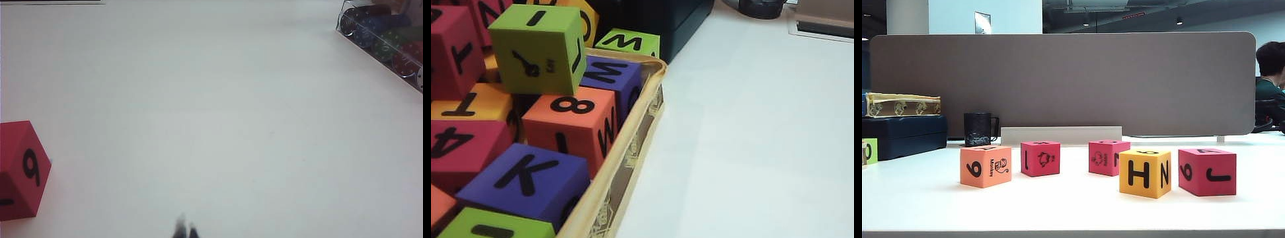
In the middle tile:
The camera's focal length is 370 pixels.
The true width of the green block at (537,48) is 7 cm.
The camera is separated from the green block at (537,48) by 26 cm.
